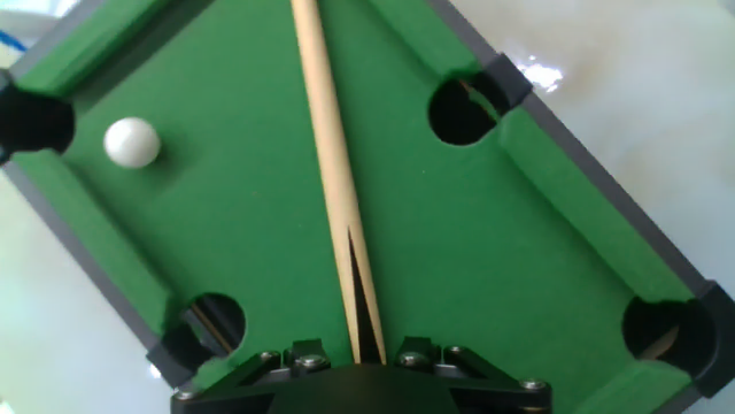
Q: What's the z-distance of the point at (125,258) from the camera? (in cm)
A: Around 26.4 cm.
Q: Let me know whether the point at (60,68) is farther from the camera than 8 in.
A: yep
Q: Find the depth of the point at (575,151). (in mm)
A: Somewhere near 247 mm.
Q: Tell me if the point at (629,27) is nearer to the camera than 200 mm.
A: nope
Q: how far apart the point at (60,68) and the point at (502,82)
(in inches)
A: Looks like 8.9 in.
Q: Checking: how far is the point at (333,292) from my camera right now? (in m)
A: I'd estimate 0.271 m.
